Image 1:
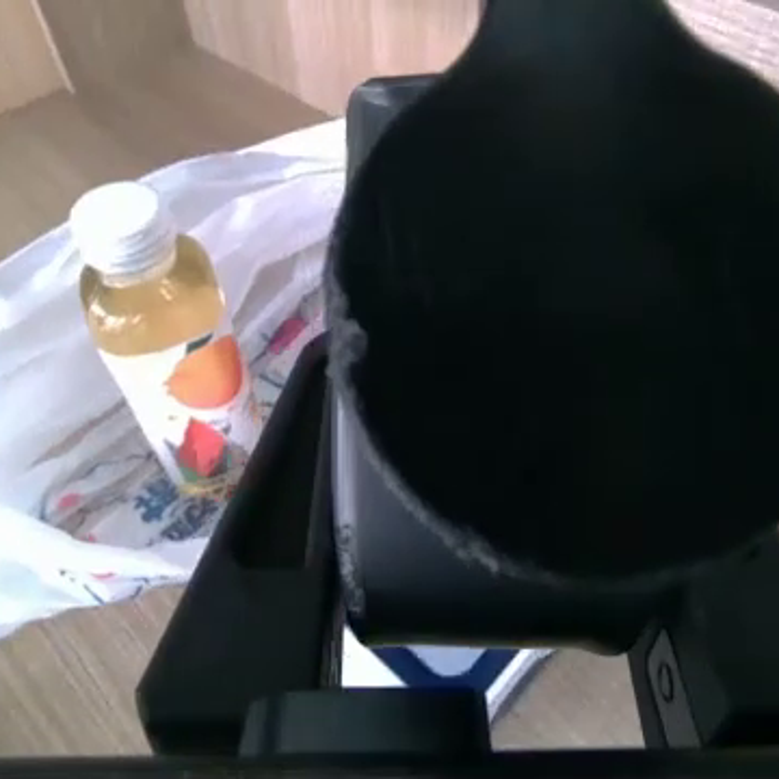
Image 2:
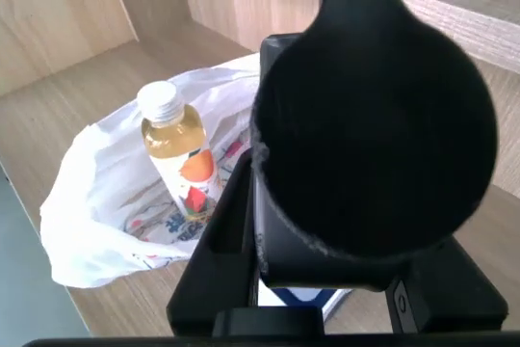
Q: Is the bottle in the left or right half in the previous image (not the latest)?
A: Left
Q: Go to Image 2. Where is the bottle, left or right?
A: Left
